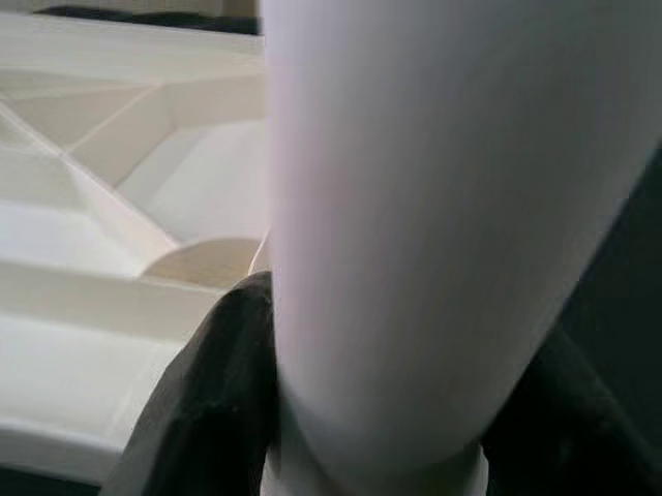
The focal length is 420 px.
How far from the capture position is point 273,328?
6.6 cm

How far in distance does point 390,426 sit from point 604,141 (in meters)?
0.043

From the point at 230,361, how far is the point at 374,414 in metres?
0.021

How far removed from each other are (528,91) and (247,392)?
1.94 inches

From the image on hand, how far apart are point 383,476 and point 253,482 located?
0.061 ft

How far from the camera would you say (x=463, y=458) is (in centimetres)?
6.2

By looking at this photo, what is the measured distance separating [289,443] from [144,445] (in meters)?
0.021

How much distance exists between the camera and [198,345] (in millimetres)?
63

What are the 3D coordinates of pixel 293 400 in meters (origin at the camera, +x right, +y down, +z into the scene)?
(-0.006, 0.023, 0.061)

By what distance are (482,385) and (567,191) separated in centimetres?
2.6

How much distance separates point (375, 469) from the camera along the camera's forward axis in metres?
0.060

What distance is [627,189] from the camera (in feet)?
0.168

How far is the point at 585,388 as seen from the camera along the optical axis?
0.057m

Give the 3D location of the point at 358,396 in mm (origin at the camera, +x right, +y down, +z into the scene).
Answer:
(3, 20, 54)

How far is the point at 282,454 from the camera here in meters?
0.067

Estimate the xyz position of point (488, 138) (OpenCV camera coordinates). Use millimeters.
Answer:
(16, -11, 43)

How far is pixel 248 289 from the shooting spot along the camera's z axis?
7.0cm

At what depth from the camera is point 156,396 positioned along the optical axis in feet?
0.199
